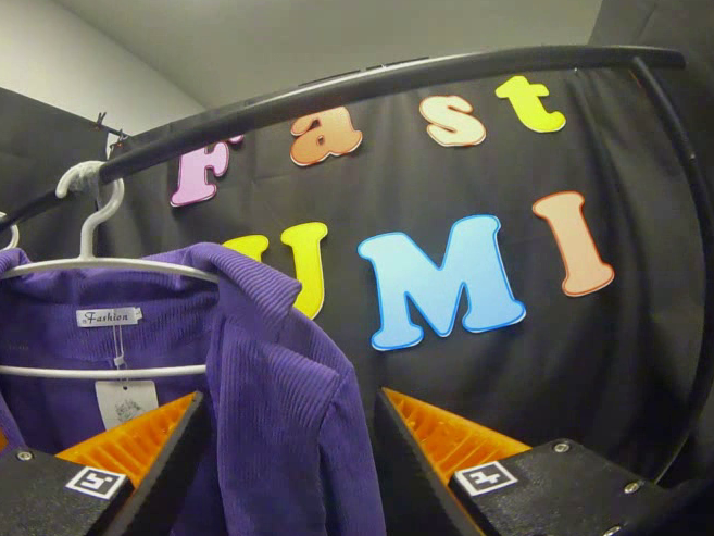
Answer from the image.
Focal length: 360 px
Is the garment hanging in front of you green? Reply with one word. No
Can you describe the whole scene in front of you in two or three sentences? A purple corduroy garment hangs from a white hanger on a black rail at the left. Behind it, a dark backdrop is decorated with large colourful cut-out letters in two rows. My two gripper fingers, with orange inner parts and black-and-white markers, reach in from the bottom of the view.
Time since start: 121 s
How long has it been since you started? 121 seconds
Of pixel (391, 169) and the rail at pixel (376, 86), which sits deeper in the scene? pixel (391, 169)
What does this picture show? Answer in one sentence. It shows a purple garment on a white hanger on a black rail, with colourful letters on a dark backdrop behind it and my gripper in the foreground.
